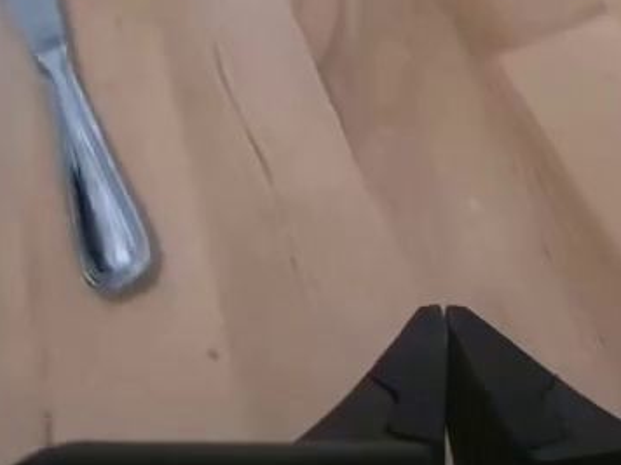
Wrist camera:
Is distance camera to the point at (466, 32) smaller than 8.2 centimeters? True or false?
False.
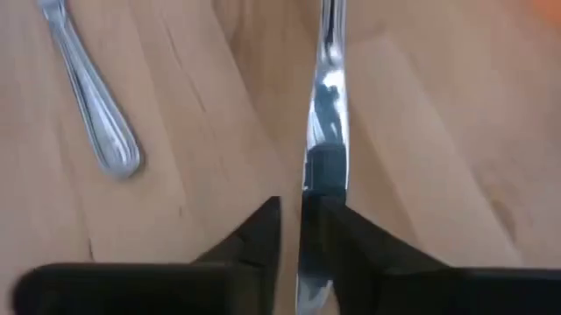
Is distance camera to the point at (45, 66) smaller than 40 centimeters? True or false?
True.
